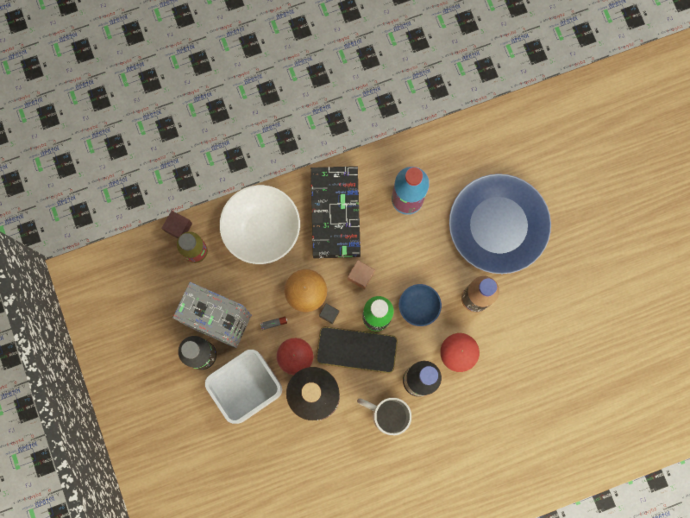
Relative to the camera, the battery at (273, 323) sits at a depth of 6.0 ft.
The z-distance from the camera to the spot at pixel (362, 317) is 6.0 ft.
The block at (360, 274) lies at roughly 6.0 ft from the camera.
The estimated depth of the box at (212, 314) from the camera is 5.5 ft.
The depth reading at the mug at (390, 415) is 6.0 ft.
